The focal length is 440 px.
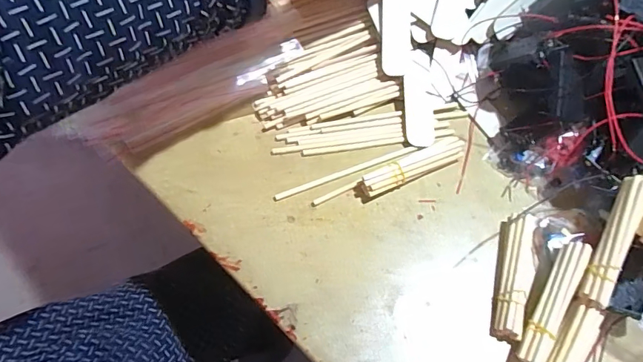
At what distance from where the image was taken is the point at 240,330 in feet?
1.815

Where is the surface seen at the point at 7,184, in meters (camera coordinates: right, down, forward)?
(-0.806, 0.008, 1.148)

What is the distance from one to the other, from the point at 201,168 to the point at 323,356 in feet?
0.648

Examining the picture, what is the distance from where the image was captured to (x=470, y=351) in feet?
1.093

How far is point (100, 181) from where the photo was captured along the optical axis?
1215 millimetres

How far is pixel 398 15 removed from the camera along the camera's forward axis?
440mm

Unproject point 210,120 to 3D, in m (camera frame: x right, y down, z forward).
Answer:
(-0.106, -0.058, 0.422)

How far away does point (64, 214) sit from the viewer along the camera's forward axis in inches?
46.33

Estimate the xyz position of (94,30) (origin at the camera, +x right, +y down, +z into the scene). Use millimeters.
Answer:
(-129, -86, 251)

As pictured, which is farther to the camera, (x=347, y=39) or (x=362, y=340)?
(x=347, y=39)

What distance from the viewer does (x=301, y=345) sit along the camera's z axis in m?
0.333

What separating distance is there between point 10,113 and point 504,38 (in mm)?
420

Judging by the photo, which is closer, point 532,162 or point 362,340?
point 362,340

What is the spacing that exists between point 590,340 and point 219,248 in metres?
0.304

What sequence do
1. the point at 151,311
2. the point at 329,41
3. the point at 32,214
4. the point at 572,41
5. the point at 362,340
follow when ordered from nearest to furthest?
the point at 362,340
the point at 572,41
the point at 329,41
the point at 151,311
the point at 32,214

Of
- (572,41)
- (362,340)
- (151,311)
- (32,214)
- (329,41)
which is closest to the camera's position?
(362,340)

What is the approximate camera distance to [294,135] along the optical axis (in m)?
0.422

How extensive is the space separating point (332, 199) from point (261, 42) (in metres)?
0.158

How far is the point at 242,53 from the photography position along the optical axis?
0.393 m

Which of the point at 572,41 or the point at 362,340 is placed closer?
the point at 362,340

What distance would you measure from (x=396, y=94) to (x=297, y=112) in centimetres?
10.3

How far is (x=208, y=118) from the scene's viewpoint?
1.363 ft

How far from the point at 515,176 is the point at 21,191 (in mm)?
1222
